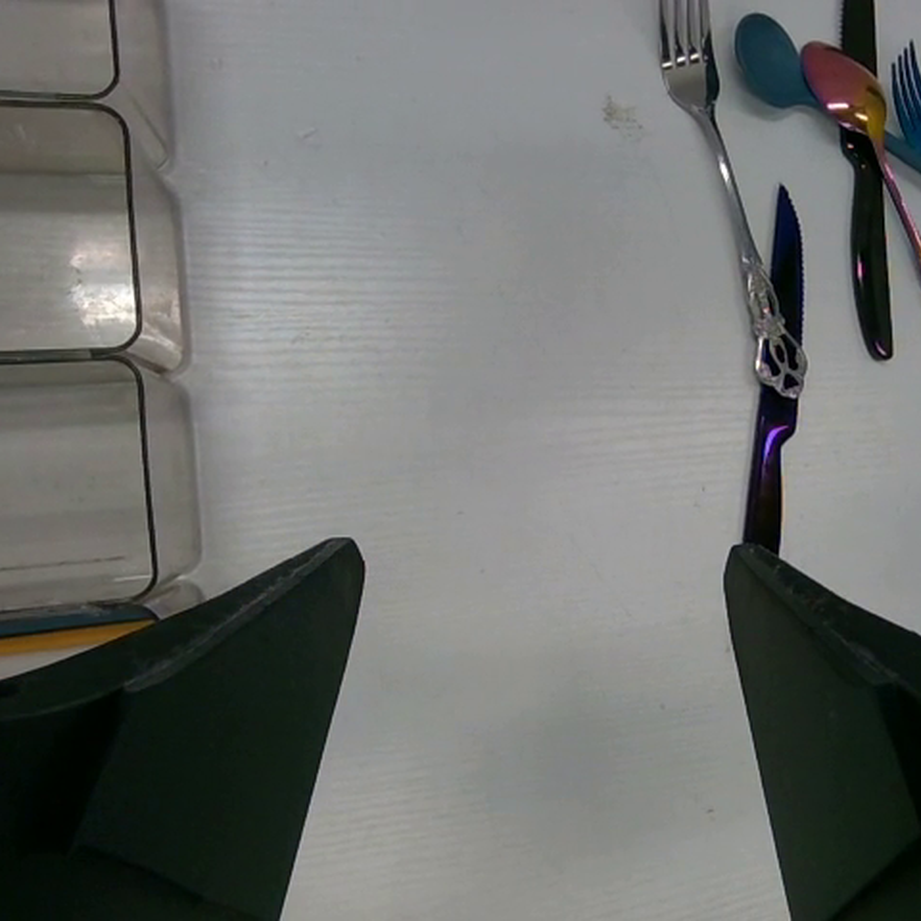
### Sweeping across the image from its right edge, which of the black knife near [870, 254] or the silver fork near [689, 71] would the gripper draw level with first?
the black knife

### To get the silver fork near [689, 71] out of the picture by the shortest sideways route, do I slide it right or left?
right

